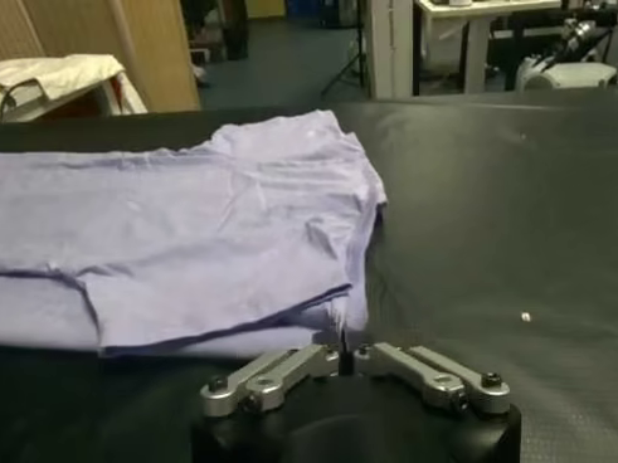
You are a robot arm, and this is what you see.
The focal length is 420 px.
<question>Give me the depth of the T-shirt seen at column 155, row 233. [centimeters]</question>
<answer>35.1 centimeters</answer>
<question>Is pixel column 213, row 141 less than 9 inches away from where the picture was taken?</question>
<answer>no</answer>
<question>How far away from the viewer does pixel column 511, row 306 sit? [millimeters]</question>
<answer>249 millimeters</answer>
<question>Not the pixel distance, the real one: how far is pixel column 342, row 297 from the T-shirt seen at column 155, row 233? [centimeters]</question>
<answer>17.9 centimeters</answer>
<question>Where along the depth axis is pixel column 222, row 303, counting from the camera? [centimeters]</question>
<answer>26.4 centimeters</answer>
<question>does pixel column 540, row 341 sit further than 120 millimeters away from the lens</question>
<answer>yes</answer>
